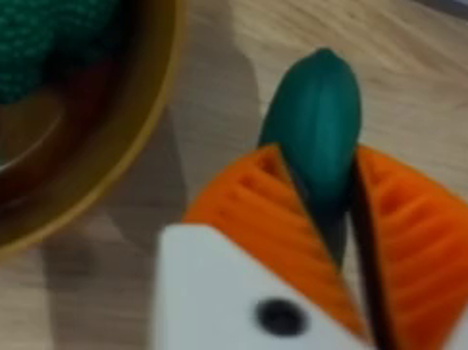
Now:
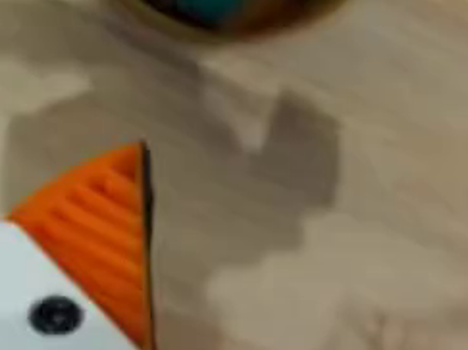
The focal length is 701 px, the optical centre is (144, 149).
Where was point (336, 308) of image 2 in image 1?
out of view
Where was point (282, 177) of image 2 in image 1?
[133, 348]
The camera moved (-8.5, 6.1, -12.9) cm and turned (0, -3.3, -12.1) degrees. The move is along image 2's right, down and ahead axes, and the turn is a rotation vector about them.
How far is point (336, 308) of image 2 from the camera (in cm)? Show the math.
In image 1: out of view, so can't triangulate
Estimated depth ≈ 41.3 cm
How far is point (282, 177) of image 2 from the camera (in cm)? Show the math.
In image 1: (133, 348)
Lens distortion: small
Corrected for the turn = (133, 348) rotated by (0, 3.3, 12.1) degrees = (132, 345)
Disparity in y = 345 - 177 = 168 px
Pixels from centre = 345 - 149 = 196 px
Depth = (focal length · move down - pixels from centre · move ahead) / disparity = (701 · 6.1 - 196 · (-12.9)) / 168 = (4276.1 - (-2528.4)) / 168 = 6804.5 / 168 = 40.5 cm
